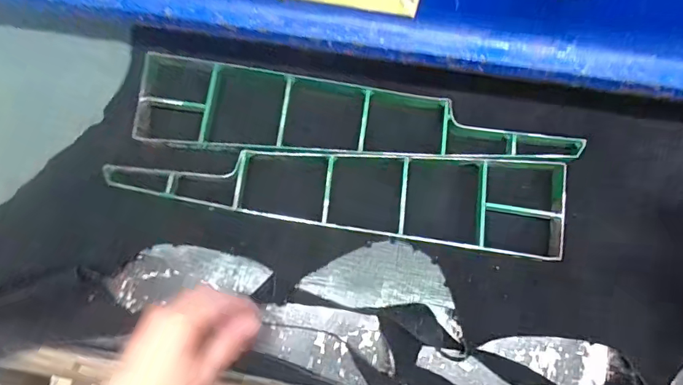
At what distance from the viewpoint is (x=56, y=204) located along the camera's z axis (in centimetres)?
51.8

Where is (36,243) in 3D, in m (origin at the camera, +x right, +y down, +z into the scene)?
(-0.353, 0.059, 0.521)

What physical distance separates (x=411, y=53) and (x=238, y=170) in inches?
8.39

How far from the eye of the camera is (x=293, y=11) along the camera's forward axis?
0.416 m

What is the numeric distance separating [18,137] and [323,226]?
37.6 cm

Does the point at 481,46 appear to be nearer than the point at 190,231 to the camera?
Yes

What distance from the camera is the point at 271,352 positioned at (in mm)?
495

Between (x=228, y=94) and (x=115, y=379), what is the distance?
0.298 metres

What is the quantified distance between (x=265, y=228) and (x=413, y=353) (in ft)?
0.681

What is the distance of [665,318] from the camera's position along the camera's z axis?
1.591ft

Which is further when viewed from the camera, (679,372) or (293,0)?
(679,372)

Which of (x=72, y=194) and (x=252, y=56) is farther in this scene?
(x=252, y=56)

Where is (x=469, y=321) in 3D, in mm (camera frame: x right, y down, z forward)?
(136, 136, 477)

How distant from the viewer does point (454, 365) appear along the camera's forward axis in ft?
1.599

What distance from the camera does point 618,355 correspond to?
0.485 m

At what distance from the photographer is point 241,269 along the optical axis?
51.2cm

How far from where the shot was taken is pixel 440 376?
48.6 cm

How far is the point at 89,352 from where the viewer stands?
494mm

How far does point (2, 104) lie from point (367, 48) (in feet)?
1.408

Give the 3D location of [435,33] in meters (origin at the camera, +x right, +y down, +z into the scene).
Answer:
(0.086, -0.145, 0.411)

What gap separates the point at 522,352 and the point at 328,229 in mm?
252
